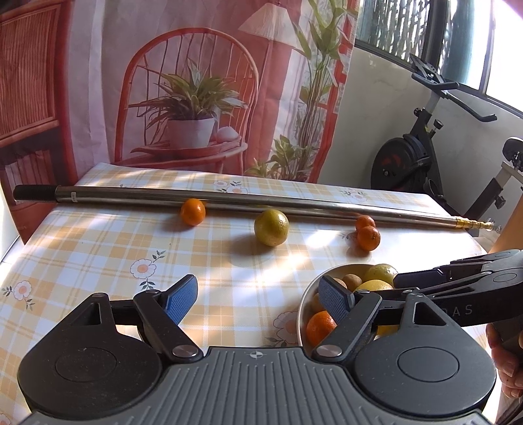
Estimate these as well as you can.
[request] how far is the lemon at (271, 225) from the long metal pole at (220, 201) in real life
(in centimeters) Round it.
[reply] 10
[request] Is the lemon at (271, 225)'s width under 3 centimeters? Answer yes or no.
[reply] no
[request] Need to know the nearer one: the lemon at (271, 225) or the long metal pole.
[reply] lemon
